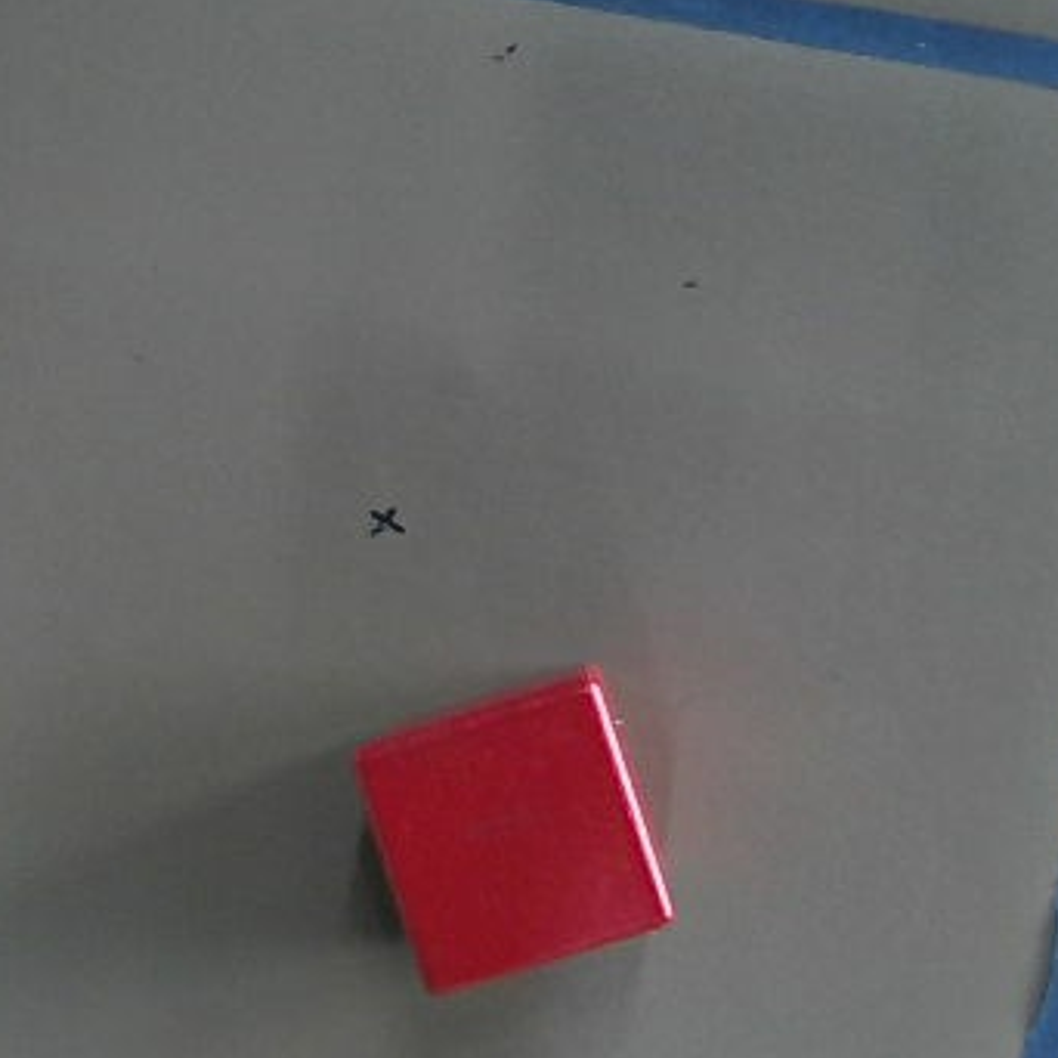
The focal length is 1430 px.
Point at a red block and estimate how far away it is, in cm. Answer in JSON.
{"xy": [499, 799], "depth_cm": 26.9}
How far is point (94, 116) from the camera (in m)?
0.318
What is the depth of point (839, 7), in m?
0.305
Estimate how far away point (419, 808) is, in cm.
27.0
